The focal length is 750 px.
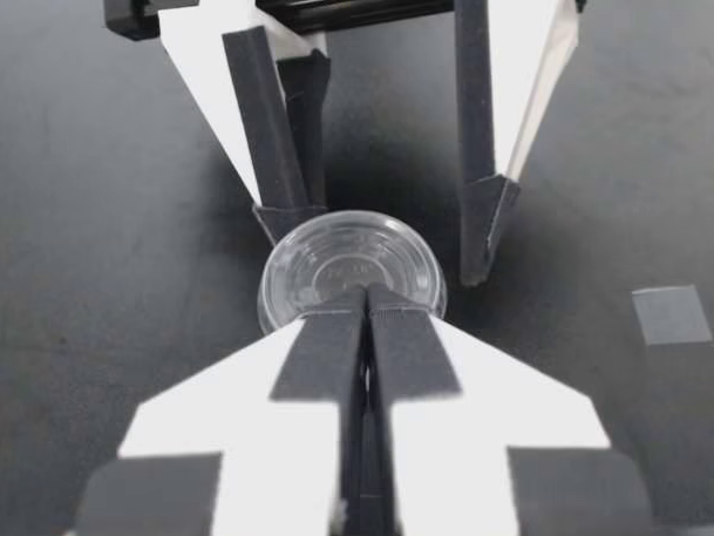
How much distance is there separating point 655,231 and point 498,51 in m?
0.099

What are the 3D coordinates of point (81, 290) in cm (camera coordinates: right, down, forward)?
(-7.9, 0.6, 21.7)

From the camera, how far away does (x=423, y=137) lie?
0.789ft

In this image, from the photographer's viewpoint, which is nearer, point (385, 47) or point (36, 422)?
point (36, 422)

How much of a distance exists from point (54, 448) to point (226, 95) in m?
0.100

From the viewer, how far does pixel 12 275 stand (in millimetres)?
222

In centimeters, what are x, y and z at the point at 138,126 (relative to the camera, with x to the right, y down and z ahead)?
(-7.3, -4.7, 25.1)

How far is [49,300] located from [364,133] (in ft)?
0.354

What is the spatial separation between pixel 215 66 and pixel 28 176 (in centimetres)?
10.8

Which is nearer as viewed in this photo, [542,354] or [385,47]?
[542,354]

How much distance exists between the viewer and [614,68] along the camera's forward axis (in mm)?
255

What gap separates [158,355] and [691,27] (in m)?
0.214

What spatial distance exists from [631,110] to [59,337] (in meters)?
0.190

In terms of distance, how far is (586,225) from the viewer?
21.9 cm

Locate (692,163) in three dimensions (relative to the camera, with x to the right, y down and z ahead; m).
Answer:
(0.104, -0.033, 0.230)

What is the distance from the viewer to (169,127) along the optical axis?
250 millimetres

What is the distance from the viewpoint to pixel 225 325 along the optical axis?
8.17 inches

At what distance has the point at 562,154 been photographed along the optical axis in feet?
0.771

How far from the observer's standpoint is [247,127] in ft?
0.547

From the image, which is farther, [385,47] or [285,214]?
[385,47]

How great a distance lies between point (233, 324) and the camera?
20.8cm
